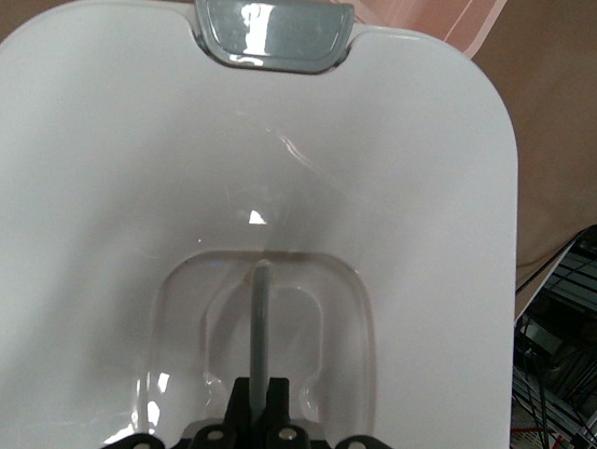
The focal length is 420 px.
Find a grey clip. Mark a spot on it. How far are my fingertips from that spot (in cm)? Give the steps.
Where the fingertips would meet: pixel (260, 403), depth ≈ 16.4 cm
Grey clip: pixel (251, 30), depth ≈ 16.1 cm
Ahead = object depth - fingertip depth = 16.1 - 16.4 = -0.3 cm
Right of the fingertips ≈ -0.3 cm
Down from the fingertips ≈ -14.5 cm
Distance = √(ahead² + right² + down²) = √((-0.3)² + (-0.3)² + (-14.5)²) = 14.5 cm
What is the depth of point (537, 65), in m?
0.642
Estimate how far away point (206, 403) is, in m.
0.184
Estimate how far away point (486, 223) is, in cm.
18.8
